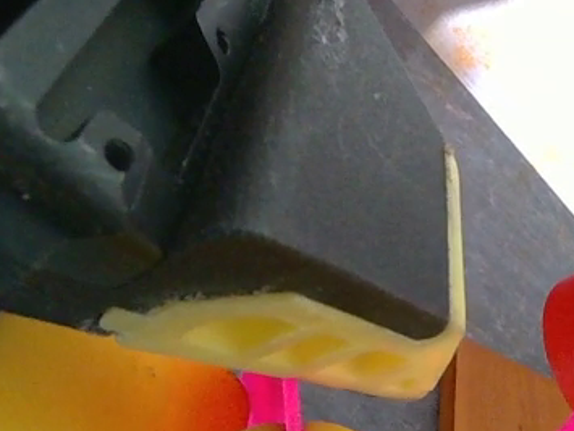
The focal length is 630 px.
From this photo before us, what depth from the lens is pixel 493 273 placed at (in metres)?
0.55

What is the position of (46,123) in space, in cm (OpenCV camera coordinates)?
(-1.9, -0.7, 5.1)

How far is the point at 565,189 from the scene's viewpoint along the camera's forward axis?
0.67 metres

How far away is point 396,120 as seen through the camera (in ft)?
0.29

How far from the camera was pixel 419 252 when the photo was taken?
76 mm

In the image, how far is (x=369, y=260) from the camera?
0.07 meters

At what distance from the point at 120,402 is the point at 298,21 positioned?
0.08m

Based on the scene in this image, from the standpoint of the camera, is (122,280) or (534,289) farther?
(534,289)

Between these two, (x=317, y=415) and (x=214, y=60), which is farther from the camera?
(x=317, y=415)

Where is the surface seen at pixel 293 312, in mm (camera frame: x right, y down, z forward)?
(1, 10, 65)

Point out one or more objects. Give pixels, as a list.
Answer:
- thin stem (298, 404)

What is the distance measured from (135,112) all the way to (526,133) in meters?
0.68

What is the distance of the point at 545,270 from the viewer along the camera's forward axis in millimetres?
590

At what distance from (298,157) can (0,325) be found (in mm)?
71

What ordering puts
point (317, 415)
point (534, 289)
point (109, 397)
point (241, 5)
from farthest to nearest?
point (534, 289), point (317, 415), point (109, 397), point (241, 5)

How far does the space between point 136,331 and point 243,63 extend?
0.04 metres

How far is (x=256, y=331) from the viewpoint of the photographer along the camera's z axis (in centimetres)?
7.2

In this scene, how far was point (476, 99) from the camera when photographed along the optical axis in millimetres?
702
